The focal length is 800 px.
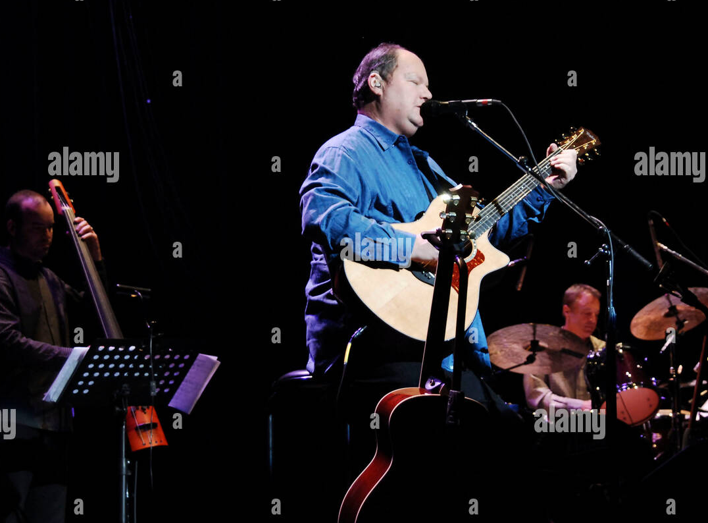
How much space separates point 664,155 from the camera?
540 centimetres

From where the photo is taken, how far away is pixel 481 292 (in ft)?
9.93

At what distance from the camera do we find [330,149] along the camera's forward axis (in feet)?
9.89

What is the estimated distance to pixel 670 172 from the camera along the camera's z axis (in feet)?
17.8

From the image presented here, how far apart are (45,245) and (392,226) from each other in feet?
7.39

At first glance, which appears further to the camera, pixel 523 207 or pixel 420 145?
pixel 420 145

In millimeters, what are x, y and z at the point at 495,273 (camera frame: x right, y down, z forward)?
(532, 43, 2986)

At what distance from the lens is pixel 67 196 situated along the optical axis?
14.1ft

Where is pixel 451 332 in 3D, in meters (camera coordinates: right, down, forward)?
(0.34, 0.25, 2.80)

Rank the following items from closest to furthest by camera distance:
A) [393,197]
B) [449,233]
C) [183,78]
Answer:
[449,233], [393,197], [183,78]

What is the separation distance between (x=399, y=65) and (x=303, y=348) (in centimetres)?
218

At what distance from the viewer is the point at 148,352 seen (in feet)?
11.9

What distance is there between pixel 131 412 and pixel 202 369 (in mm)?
532

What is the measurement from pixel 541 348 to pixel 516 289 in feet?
2.17

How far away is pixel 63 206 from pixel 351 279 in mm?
2139

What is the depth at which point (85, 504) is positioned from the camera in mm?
4471

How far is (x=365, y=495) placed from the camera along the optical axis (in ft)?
8.15

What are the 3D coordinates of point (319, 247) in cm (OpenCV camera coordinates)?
(-13, -5, 307)

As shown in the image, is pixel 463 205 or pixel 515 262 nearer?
pixel 463 205

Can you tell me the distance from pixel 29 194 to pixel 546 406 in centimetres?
345

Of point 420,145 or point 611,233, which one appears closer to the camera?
point 611,233

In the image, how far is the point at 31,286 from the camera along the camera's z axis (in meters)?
4.22

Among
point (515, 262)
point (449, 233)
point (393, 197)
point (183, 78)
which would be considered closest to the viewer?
point (449, 233)
